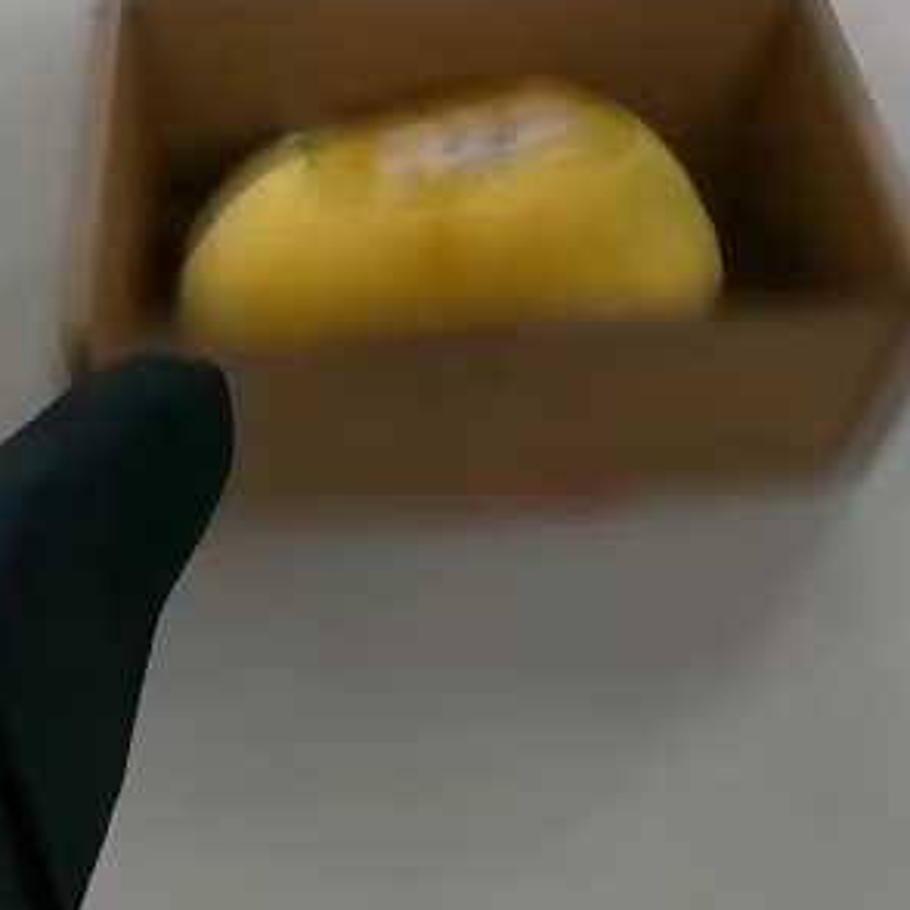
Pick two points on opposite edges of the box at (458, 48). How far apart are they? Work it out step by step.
True span: about 14.8 cm
Edge pixels: (95, 81), (832, 15)
Apparent span = sqrt((832 - 95)^2 + (81 - 15)^2) = 740 px
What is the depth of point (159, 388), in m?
0.095
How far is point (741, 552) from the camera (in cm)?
23.9
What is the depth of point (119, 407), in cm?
8.9
